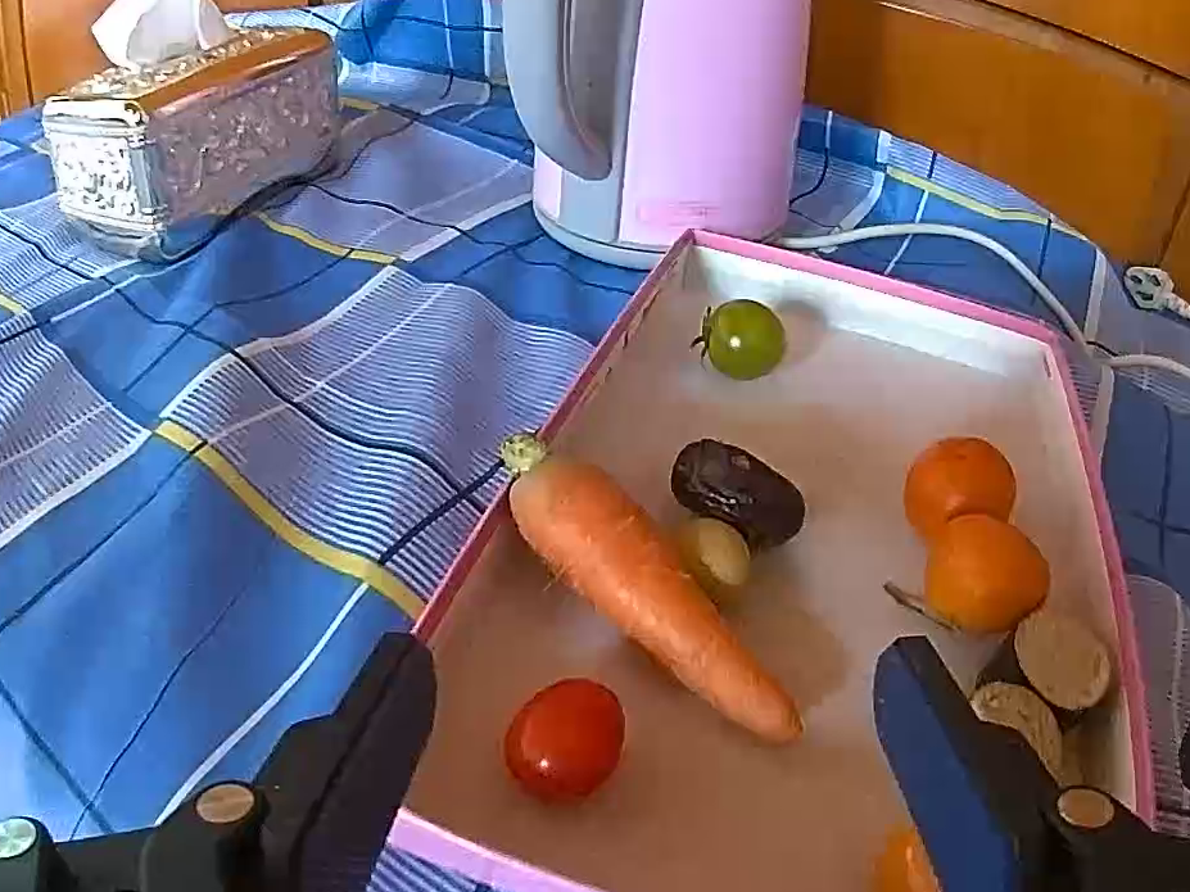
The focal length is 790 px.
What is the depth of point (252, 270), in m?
0.355
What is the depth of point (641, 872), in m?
0.159
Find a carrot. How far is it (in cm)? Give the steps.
Location: (577, 516)
Endpoints: (503, 445), (795, 737)
Span in the image = √((795 − 503)² + (737 − 445)²) = 413 px
Actual span ≈ 10.9 cm
Distance from the camera = focal length × actual span ÷ span in the image = 790 × 10.9 ÷ 413 = 20.8 cm
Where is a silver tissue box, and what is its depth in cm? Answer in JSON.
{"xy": [155, 152], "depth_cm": 32.6}
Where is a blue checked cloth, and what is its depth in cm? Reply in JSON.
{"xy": [120, 516], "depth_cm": 21.9}
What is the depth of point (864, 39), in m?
0.477
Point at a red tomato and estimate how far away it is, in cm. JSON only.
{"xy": [562, 742], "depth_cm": 16.2}
